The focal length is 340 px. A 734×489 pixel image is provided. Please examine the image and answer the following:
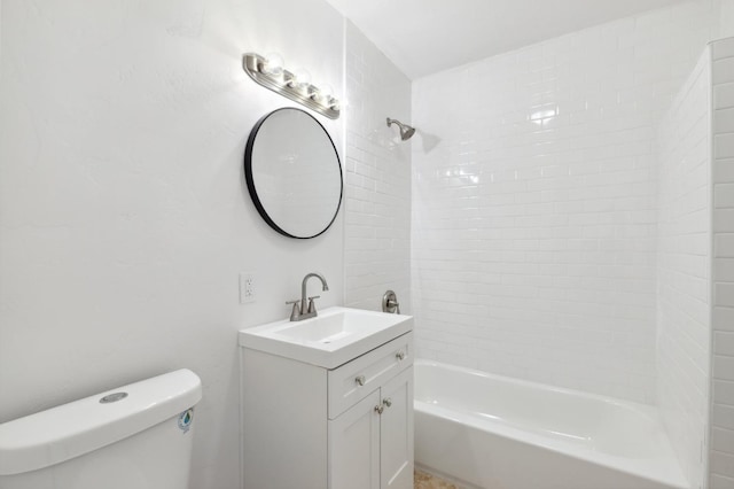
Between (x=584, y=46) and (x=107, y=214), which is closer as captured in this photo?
(x=107, y=214)

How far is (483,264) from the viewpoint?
244 centimetres

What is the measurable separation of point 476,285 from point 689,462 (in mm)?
1346

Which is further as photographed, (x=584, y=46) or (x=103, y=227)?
(x=584, y=46)

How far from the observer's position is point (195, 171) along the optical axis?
4.04ft

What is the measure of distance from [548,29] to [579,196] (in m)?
1.06

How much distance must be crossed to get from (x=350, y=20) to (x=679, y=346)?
7.94ft

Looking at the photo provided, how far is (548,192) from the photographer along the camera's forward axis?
87.0 inches

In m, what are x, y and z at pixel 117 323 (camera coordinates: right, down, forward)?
(-0.75, 0.24, 1.02)

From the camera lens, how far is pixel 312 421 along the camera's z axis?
3.85 feet

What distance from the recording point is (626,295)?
200 cm

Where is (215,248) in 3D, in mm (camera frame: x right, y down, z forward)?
(-583, 15, 1297)

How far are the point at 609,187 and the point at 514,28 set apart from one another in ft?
3.73

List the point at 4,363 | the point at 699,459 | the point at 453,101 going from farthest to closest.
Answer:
the point at 453,101
the point at 699,459
the point at 4,363

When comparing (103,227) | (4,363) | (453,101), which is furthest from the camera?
(453,101)

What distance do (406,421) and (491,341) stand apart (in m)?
1.09

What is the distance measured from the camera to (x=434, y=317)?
2.64 meters

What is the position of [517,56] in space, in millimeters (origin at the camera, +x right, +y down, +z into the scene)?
(1031, -1282, 2309)

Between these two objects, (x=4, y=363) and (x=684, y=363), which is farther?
(x=684, y=363)

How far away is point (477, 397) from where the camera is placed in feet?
7.88

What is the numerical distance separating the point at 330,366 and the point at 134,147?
3.09 ft

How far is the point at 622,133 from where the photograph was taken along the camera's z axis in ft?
6.56

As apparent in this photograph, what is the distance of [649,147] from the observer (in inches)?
76.1
